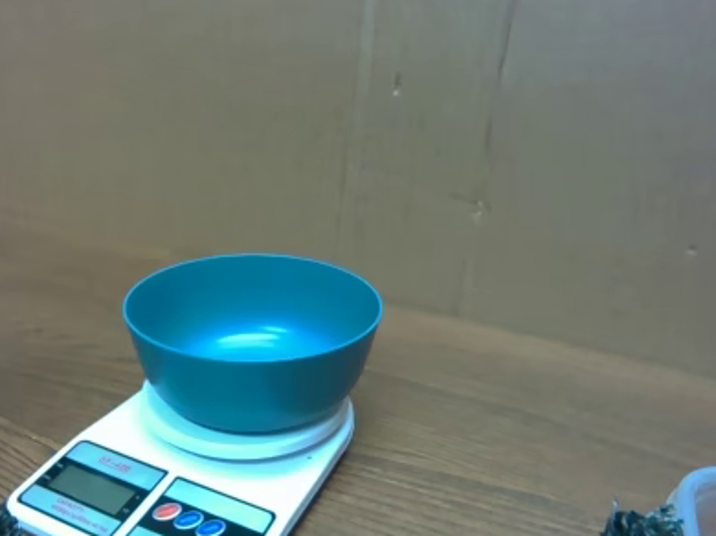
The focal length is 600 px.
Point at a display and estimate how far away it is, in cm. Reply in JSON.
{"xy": [85, 487], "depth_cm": 34.5}
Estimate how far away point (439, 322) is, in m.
0.629
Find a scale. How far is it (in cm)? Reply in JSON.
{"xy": [166, 498], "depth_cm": 33.8}
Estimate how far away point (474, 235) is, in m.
0.606
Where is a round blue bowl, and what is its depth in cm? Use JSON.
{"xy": [252, 323], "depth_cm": 46.8}
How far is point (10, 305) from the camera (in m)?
0.605
